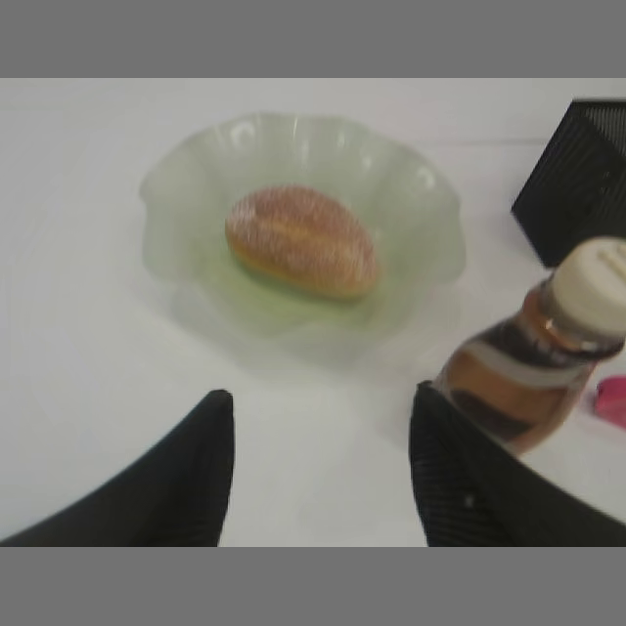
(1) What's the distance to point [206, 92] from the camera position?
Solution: approx. 483mm
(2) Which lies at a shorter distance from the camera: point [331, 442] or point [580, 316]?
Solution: point [580, 316]
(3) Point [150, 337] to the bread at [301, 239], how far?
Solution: approx. 117mm
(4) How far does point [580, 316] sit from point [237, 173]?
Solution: approx. 273mm
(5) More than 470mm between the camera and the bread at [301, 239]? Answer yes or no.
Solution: no
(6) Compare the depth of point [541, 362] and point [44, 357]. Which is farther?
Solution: point [44, 357]
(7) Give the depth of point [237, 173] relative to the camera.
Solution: approx. 372mm
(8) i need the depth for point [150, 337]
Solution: approx. 313mm
